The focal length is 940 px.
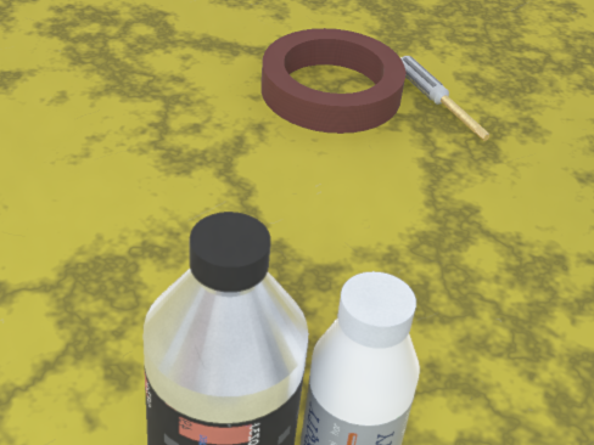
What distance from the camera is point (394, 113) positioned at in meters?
0.702

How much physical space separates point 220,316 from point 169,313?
2.4cm

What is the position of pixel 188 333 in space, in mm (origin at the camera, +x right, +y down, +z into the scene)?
(-41, 42, 352)

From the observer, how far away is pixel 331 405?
1.292 feet

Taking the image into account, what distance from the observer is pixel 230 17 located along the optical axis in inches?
31.18

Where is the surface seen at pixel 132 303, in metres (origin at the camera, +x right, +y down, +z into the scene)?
(-0.095, 0.047, 0.539)

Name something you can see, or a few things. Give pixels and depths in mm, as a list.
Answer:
- screwdriver (438, 94): 708 mm
- bottle (223, 376): 351 mm

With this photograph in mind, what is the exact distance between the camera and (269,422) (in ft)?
1.226

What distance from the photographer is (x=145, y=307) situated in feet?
1.765

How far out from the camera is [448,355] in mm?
530

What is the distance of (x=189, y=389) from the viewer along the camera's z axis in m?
0.354

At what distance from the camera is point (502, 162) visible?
669 mm

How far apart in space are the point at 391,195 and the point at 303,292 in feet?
0.369
